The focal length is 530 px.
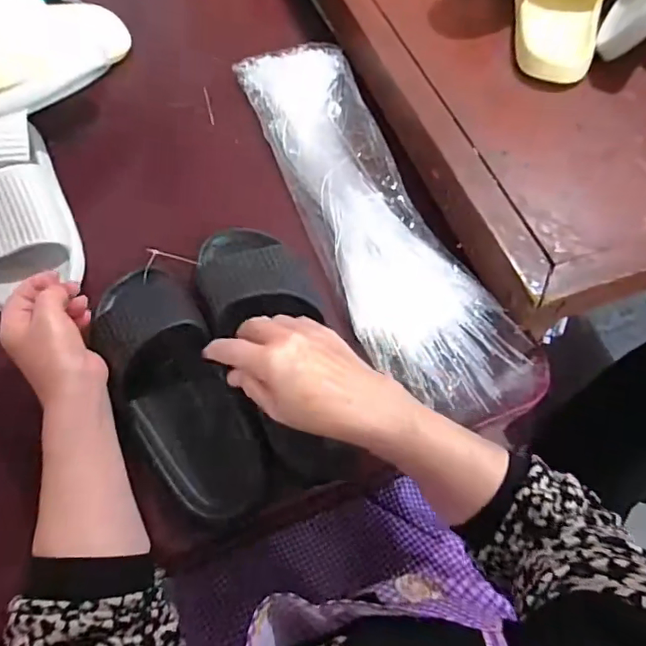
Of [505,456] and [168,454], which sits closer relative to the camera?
[505,456]

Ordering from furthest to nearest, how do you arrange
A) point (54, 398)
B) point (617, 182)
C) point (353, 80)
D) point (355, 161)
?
point (353, 80) > point (355, 161) > point (617, 182) > point (54, 398)

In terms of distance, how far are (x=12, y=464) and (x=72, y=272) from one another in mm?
197

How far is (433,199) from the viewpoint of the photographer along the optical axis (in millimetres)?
581

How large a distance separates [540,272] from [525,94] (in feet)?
0.793

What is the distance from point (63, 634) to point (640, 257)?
1.777 feet

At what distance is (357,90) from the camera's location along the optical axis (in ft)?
2.159

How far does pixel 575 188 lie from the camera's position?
518 millimetres

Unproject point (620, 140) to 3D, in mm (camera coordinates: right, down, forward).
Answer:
(307, -189, 542)

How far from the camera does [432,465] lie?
384 millimetres

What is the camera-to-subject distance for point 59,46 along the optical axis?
0.620 m

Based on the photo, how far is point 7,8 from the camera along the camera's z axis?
64.8cm

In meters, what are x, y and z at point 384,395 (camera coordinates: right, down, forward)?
(0.044, 0.052, 0.378)

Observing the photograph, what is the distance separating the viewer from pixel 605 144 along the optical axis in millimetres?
543

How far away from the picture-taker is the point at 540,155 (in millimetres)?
547

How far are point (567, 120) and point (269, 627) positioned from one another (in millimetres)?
558

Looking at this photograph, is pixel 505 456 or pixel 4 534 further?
pixel 4 534

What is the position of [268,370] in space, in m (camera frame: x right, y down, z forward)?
(-0.039, 0.034, 0.374)

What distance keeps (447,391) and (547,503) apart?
13.8cm

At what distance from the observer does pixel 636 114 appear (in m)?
0.558

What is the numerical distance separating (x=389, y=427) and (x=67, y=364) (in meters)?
0.254

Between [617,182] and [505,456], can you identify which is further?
[617,182]

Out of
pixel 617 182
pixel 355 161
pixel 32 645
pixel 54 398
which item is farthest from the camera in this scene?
pixel 355 161
